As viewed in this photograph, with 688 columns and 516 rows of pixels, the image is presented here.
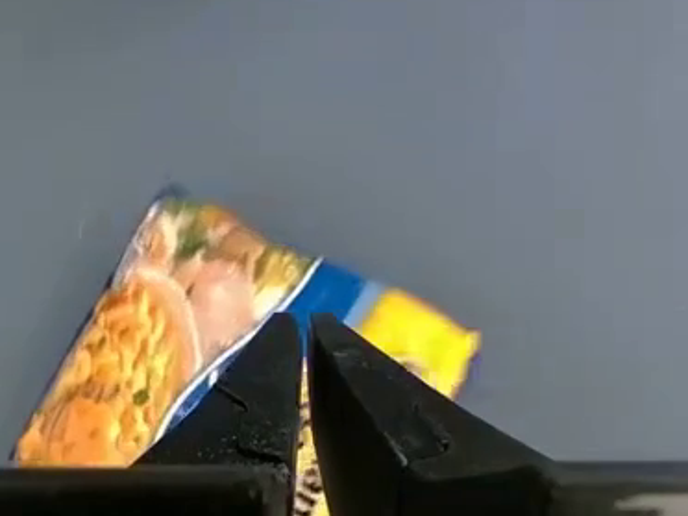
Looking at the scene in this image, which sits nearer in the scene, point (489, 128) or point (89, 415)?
point (89, 415)

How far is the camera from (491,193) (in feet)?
0.682

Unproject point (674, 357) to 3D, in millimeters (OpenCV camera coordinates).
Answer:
(95, 29, 191)

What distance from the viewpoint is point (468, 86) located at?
0.219 m

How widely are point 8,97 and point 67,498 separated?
250 mm

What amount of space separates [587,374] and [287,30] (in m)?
0.159

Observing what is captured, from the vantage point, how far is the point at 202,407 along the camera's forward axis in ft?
0.227

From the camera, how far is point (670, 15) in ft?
0.726

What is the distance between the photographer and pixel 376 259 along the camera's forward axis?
20.4 cm

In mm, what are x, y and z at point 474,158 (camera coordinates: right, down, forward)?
(43, -34, 212)

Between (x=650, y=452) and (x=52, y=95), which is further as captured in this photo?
(x=52, y=95)

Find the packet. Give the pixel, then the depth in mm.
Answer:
(158,348), 169 mm

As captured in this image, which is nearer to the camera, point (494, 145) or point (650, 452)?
point (650, 452)

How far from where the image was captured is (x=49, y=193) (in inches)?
8.64

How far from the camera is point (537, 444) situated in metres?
0.186

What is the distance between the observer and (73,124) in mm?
227

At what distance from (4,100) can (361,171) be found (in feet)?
0.501

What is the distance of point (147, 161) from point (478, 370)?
0.452ft
